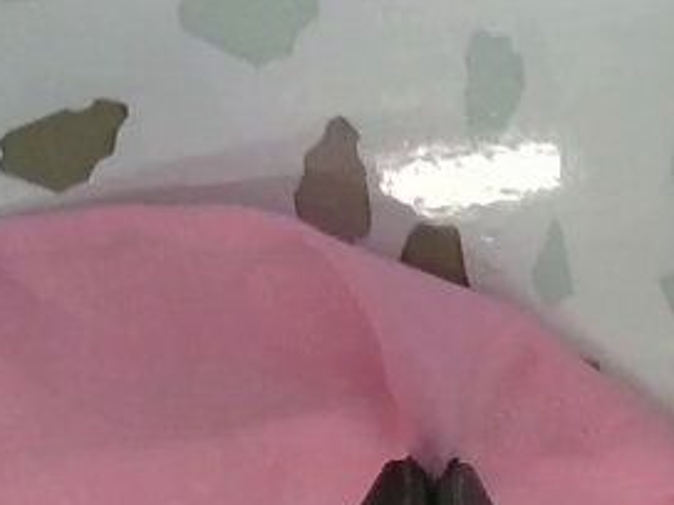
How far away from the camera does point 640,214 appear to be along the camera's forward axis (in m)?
0.162

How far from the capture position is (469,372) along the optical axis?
16.1cm

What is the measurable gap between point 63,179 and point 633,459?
0.356 feet

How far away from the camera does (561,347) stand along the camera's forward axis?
0.167m

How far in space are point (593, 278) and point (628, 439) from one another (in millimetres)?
32

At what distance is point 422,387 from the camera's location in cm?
15.8

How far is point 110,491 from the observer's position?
0.168 m

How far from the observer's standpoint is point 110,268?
15.4 centimetres

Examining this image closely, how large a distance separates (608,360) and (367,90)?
2.59 inches

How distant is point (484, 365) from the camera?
0.161 meters

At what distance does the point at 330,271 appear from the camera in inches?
6.16

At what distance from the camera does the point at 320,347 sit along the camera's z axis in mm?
161

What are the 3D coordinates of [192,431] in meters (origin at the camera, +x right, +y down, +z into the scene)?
(-0.024, 0.030, 0.165)

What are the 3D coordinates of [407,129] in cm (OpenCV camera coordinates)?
(1.1, -1.8, 15.2)

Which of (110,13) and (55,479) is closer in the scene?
(110,13)

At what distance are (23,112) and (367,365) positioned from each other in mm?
65

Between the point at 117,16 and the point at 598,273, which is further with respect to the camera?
the point at 598,273

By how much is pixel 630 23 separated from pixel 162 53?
2.74 inches

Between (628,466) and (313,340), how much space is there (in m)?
0.064

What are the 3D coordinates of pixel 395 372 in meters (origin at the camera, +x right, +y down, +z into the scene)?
(0.010, 0.020, 0.158)
